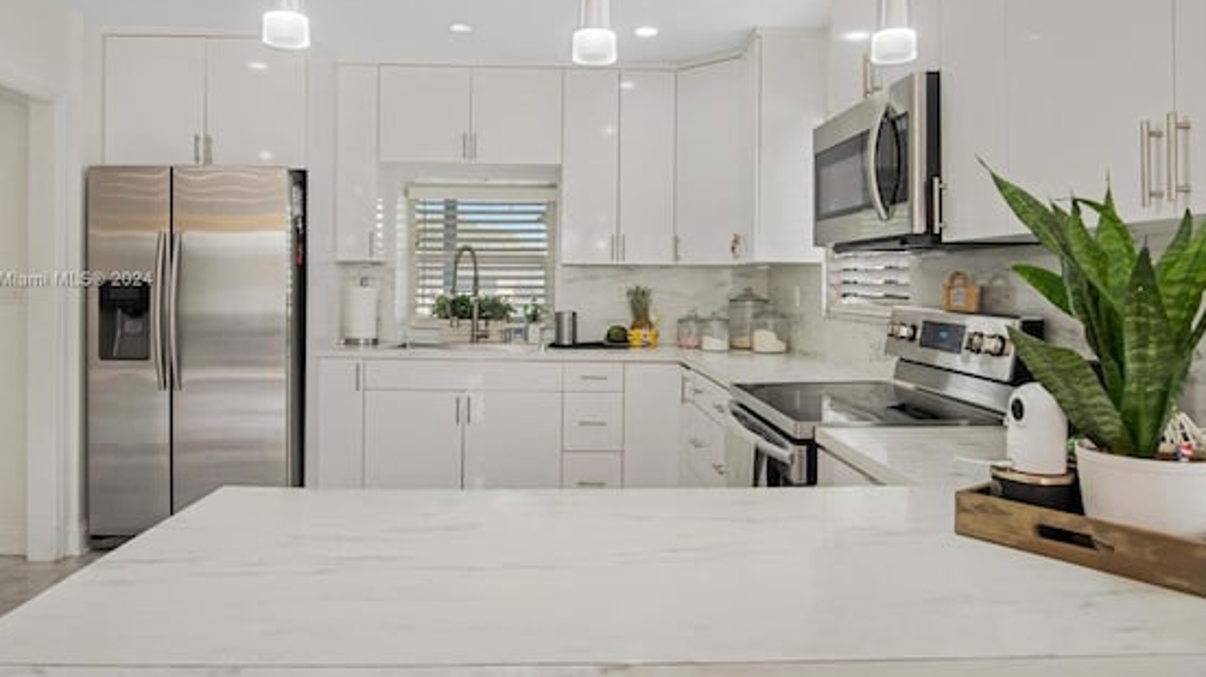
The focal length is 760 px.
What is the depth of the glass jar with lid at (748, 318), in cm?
415.6
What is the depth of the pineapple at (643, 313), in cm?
443.4
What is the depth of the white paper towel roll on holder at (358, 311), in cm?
414.5
